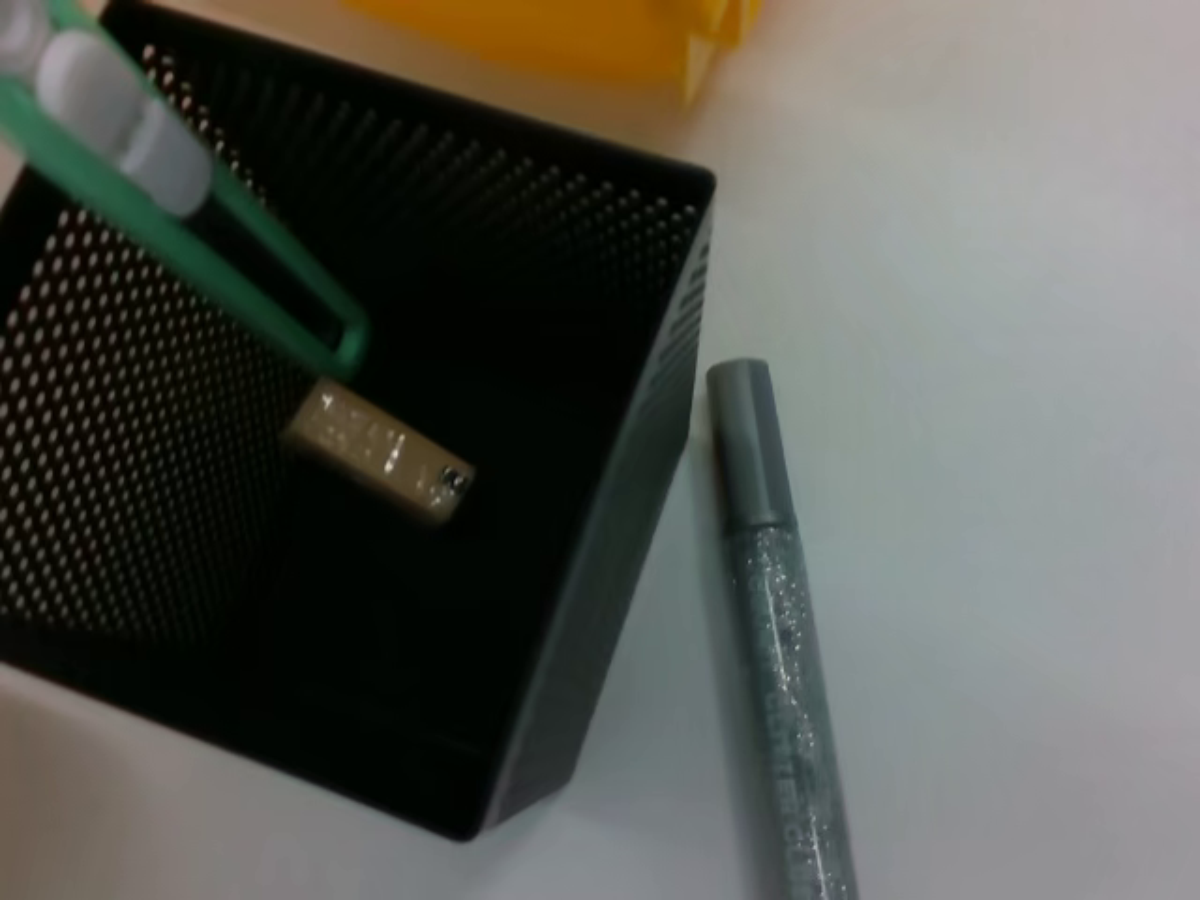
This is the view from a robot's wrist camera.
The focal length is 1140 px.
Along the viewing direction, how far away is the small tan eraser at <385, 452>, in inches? About 7.8 in
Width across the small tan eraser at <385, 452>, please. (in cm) About 1.2 cm
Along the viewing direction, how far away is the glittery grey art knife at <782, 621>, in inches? About 8.1 in
